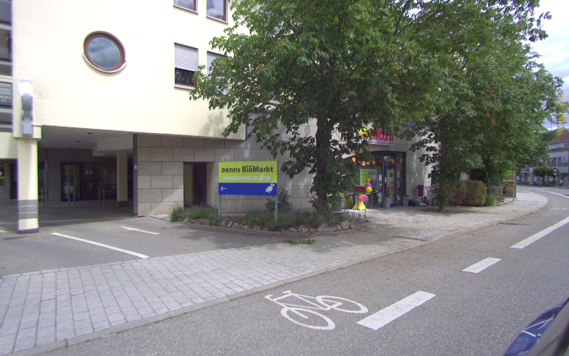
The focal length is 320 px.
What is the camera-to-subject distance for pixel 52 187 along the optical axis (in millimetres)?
18191

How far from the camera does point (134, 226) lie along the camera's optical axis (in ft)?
32.0

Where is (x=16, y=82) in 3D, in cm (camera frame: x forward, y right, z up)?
(839, -724, 247)

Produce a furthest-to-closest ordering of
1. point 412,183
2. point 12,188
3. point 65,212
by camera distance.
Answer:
point 12,188
point 412,183
point 65,212

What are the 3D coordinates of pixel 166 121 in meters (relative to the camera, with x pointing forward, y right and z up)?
(10.95, -4.12, 1.90)

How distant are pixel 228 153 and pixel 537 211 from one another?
49.1 feet

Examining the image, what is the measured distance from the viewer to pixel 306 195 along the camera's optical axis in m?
14.1

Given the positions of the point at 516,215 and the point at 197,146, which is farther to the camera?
the point at 516,215

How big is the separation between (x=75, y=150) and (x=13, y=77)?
11925mm

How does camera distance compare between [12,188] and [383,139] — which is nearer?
[383,139]

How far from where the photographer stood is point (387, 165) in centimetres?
1683

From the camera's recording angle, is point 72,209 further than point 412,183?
No

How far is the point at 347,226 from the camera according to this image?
974cm

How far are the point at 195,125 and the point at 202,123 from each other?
314mm

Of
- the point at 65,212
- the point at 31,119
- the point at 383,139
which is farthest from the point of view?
the point at 383,139

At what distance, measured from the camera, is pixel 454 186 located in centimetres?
1763

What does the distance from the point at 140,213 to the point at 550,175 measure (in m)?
91.5

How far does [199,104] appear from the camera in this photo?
11.7m

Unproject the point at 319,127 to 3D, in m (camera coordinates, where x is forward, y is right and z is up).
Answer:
(9.39, 1.04, 1.43)

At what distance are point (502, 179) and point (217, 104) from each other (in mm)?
24110

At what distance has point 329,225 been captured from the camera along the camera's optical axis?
31.1ft

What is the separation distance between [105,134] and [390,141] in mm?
13047

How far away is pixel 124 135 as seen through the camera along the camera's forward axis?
502 inches
